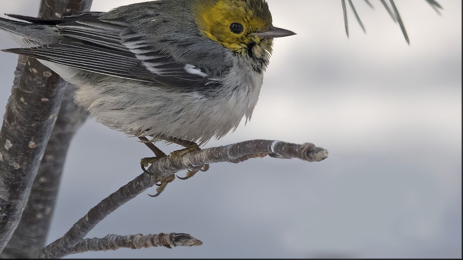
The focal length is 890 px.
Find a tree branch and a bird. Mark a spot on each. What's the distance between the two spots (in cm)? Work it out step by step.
Tree branch: pixel (136, 242), depth ~ 27.4 cm
Bird: pixel (158, 62), depth ~ 30.3 cm
Difference across the image ~ 5.6 cm
Depth difference = 30.3 - 27.4 = 2.9 cm
Distance = sqrt(difference across the image**2 + depth difference**2) = sqrt(5.6**2 + 2.9**2) = 6.3 cm
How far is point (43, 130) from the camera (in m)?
0.31
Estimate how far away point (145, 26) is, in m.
0.31
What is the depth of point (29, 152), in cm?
31.1
